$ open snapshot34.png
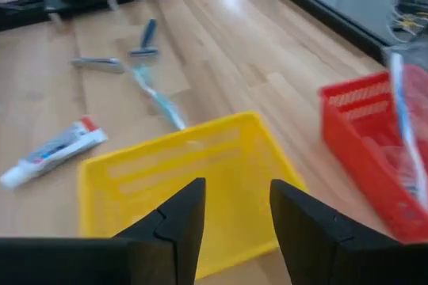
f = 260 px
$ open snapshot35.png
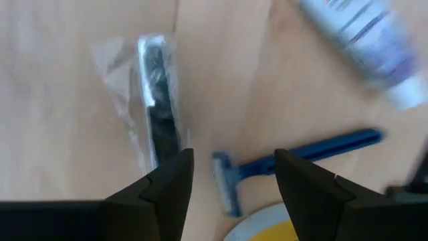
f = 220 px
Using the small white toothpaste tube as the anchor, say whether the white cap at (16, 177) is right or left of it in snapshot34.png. left
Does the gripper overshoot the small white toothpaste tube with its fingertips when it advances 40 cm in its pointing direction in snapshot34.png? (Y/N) Y
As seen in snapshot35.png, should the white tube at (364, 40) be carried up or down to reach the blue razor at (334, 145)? down
